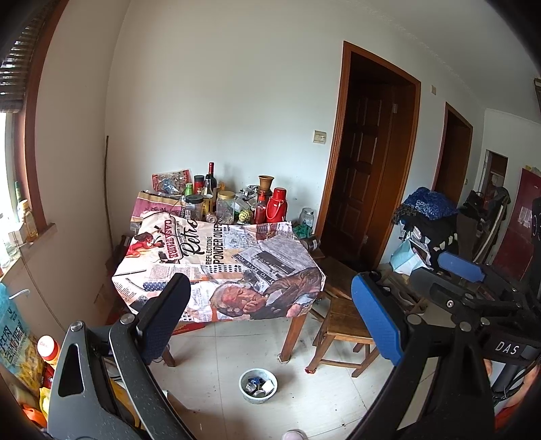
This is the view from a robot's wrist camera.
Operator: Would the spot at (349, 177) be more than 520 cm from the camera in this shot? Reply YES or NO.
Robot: NO
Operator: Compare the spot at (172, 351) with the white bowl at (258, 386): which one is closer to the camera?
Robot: the white bowl at (258, 386)
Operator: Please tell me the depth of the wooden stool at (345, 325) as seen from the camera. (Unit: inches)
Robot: 33.0 in
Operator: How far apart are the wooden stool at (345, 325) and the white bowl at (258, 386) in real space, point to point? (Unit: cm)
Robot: 53.7 cm
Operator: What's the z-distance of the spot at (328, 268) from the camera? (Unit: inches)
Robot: 49.2 in
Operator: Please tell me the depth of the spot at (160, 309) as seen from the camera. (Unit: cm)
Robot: 8.5 cm
